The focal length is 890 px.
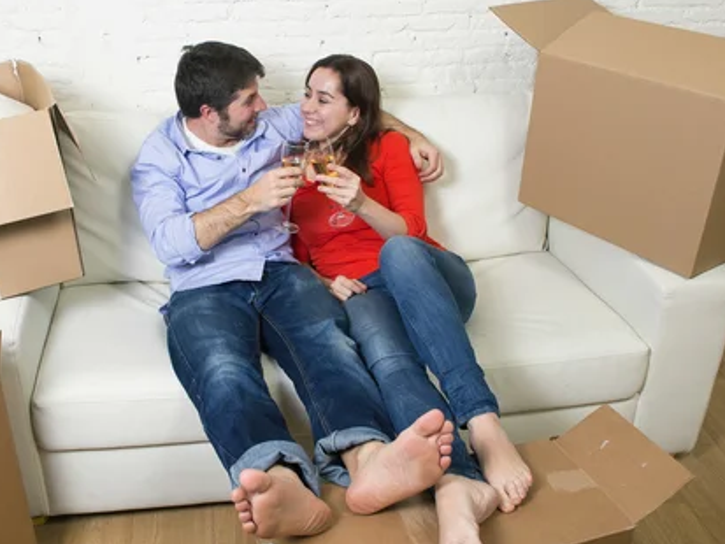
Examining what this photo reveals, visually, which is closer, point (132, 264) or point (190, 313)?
point (190, 313)

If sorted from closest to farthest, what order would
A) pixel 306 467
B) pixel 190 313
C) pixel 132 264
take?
pixel 306 467 < pixel 190 313 < pixel 132 264

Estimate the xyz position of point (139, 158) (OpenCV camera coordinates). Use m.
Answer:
(-0.50, -0.26, 1.99)

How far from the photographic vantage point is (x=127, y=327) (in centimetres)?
199

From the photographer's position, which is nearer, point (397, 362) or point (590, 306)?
point (397, 362)

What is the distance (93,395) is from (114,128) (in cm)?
68

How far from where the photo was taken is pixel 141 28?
2.27 metres

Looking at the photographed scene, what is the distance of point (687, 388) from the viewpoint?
2.10 m

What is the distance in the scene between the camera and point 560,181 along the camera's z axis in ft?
7.07

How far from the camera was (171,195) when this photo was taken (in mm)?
1925

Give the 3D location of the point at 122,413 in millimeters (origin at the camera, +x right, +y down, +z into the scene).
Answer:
(-490, 288, 1790)

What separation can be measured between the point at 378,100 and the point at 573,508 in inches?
40.6

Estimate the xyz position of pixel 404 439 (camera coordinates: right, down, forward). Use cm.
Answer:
(7, 27, 143)

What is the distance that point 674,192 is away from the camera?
1942mm

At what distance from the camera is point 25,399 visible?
1756 mm

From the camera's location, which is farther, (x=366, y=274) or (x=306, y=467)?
(x=366, y=274)

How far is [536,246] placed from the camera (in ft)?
7.99

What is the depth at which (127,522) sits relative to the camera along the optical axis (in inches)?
77.4

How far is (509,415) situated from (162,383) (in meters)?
0.77

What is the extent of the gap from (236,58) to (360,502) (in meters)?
0.97

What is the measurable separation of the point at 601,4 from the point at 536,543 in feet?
5.44

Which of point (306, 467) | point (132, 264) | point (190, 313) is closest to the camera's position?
point (306, 467)

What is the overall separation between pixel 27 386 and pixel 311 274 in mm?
651
